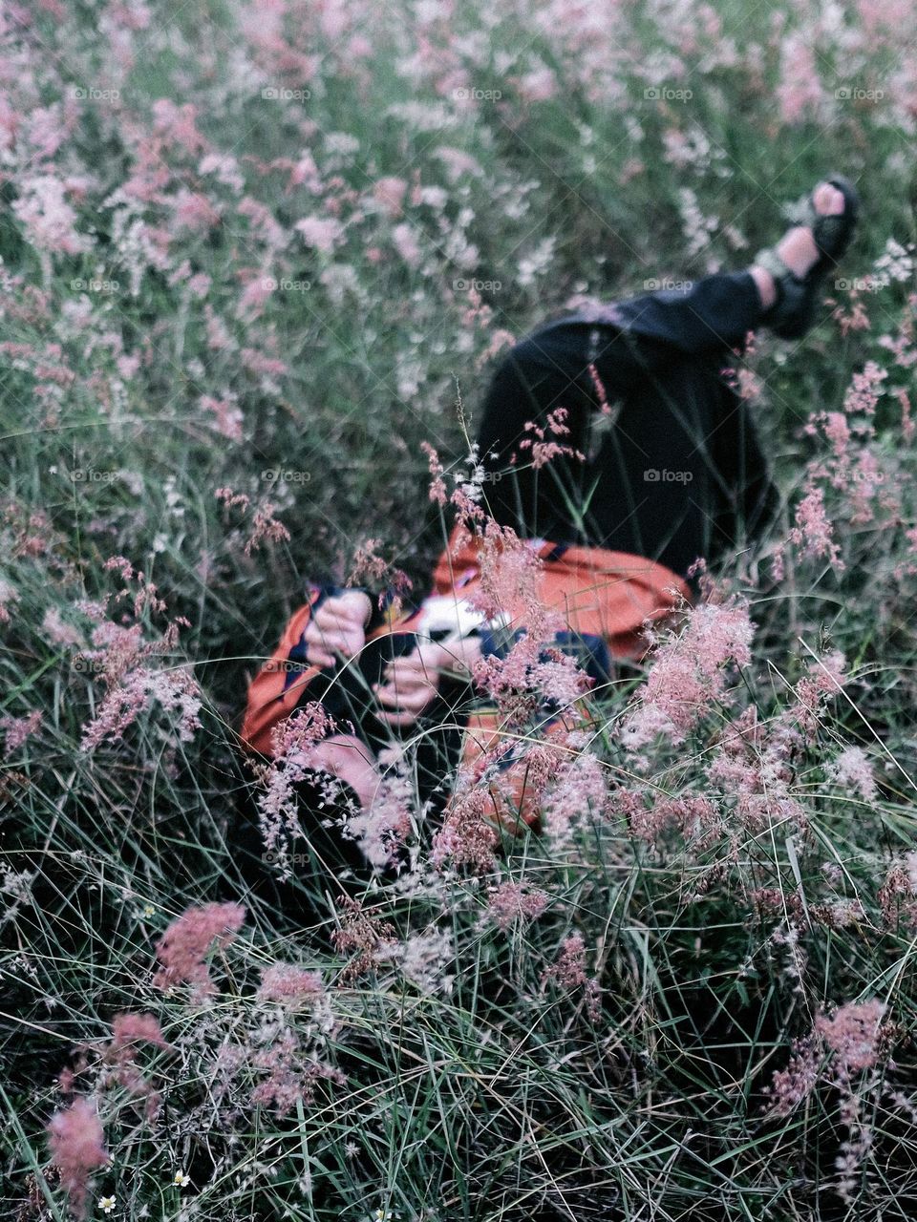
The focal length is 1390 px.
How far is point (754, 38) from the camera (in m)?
2.16
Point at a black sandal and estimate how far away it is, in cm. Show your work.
Pixel: (811, 284)
Edge pixels: (777, 335), (845, 179)
Apparent size = sqrt((845 - 777)**2 + (335 - 179)**2) = 170 px
Physical size ~ 23.0 cm
Depth = focal length * physical size / apparent size = 1390 * 23.0 / 170 = 188.1 cm
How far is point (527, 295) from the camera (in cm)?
208.0
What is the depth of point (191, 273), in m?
2.02
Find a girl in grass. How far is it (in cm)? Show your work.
Pixel: (575, 493)
Edge pixels: (262, 751), (854, 223)
Apparent size = sqrt((854 - 262)**2 + (751 - 223)**2) = 793 px
Physical size ~ 100.6 cm
Depth = focal length * physical size / apparent size = 1390 * 100.6 / 793 = 176.3 cm
